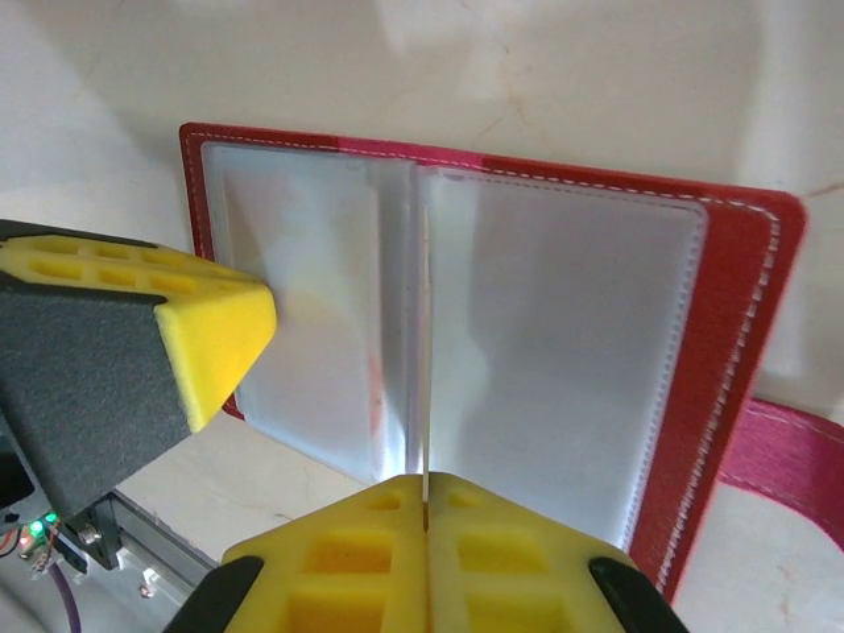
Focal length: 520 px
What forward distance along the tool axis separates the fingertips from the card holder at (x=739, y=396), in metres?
0.014 metres.
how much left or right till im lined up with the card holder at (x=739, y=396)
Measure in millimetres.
Right: 60 millimetres.
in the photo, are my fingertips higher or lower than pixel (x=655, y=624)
Higher.
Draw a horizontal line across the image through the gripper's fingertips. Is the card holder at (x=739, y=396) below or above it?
Above.
